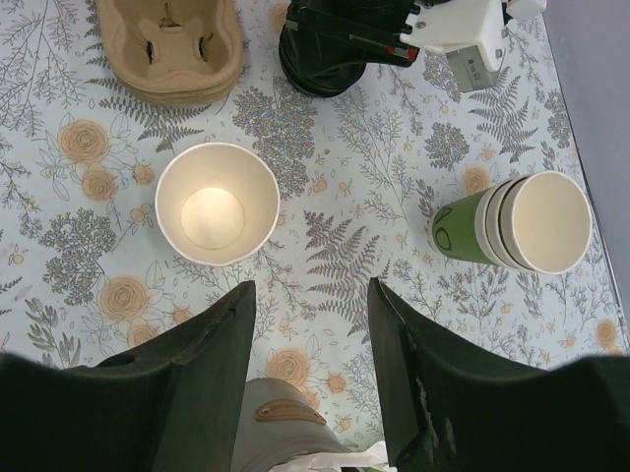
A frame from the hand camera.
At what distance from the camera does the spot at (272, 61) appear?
40.5 cm

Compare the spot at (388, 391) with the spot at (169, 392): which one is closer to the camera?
the spot at (169, 392)

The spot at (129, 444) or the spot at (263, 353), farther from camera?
the spot at (263, 353)

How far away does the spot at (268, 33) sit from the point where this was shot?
40.5 cm

